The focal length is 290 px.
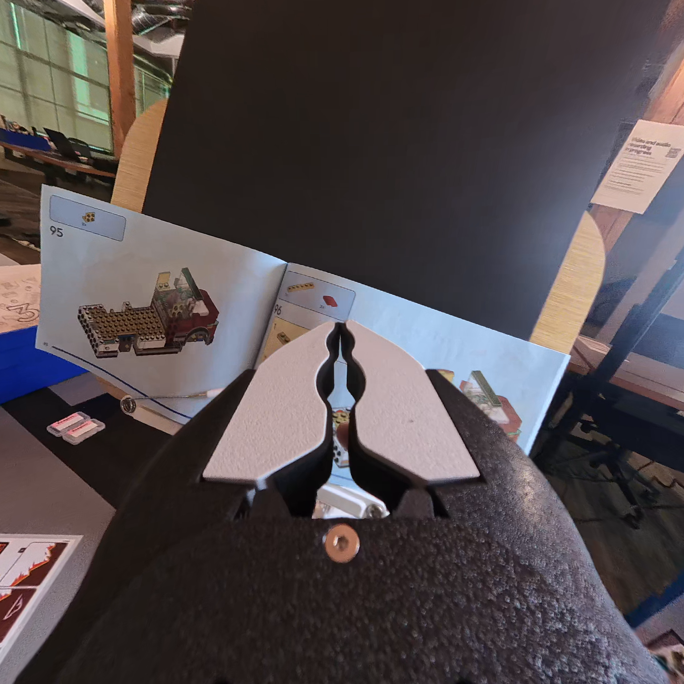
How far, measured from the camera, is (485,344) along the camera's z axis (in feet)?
0.57

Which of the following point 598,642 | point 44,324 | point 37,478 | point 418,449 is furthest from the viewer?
point 37,478

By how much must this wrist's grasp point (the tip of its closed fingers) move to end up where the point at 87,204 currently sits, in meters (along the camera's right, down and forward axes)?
(-0.184, -0.092, 0.064)

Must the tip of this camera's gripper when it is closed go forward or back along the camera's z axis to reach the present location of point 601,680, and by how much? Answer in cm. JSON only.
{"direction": "back", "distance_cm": 10.8}

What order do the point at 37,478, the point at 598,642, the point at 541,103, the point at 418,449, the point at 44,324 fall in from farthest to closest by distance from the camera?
the point at 37,478, the point at 44,324, the point at 541,103, the point at 418,449, the point at 598,642

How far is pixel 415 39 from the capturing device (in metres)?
0.17

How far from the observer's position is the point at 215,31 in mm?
192

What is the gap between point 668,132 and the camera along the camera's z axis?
157.4 cm

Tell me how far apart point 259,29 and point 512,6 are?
15.2 centimetres

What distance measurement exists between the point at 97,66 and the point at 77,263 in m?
7.12

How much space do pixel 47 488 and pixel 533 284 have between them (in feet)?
1.53

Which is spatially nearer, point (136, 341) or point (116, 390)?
point (136, 341)

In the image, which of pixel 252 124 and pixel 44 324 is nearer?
pixel 252 124

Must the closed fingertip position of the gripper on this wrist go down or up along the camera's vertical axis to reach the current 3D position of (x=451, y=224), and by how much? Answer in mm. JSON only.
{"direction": "up", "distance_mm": 63}

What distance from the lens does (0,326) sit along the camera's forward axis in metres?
0.40

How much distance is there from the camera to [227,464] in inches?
2.61

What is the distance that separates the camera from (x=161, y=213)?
0.21m

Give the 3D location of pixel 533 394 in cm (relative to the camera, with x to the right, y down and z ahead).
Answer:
(11.7, 3.2, 17.5)

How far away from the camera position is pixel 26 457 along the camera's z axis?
0.31 meters

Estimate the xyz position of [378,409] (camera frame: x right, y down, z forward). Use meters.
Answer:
(0.010, 0.019, 0.081)

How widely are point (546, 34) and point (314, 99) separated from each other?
0.14 meters

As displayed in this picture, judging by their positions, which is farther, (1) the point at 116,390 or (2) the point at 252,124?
(1) the point at 116,390

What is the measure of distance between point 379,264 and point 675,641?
1.143ft

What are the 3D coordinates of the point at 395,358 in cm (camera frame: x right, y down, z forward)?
(1.9, 0.6, 10.1)

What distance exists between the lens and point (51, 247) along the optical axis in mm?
214

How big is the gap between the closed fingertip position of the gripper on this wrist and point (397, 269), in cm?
6.3

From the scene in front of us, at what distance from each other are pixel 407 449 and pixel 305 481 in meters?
0.03
